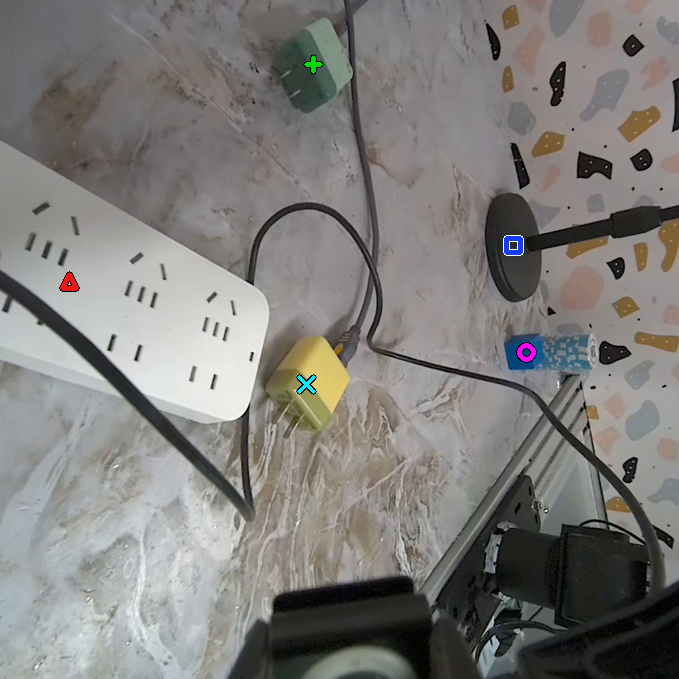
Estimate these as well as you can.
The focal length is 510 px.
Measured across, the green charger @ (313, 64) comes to 5 cm.
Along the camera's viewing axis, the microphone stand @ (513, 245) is 58 cm out.
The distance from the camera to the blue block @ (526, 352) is 57 cm.
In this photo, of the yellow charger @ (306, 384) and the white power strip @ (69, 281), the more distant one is the yellow charger.
